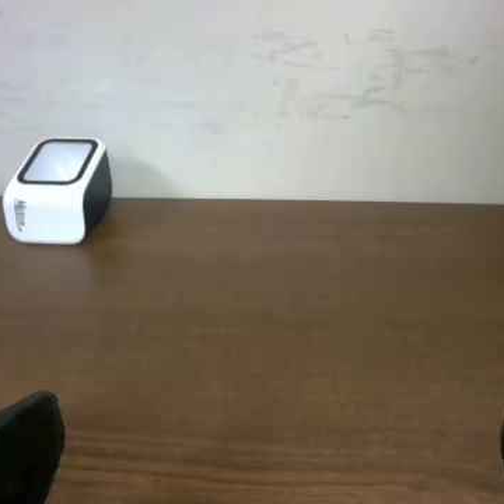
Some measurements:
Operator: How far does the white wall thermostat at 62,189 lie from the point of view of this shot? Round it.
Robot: 49 cm
